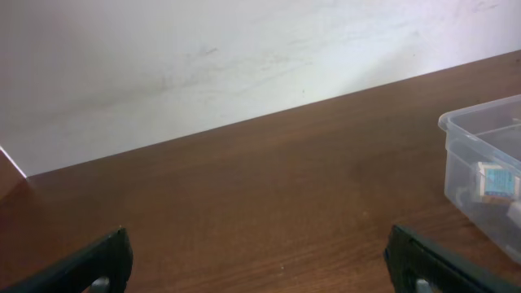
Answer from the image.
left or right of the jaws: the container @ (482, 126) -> right
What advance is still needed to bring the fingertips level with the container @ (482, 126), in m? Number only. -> 0.189
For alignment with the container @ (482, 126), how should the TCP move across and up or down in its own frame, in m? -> right by 0.235 and down by 0.030
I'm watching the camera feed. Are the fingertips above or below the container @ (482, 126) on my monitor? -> below
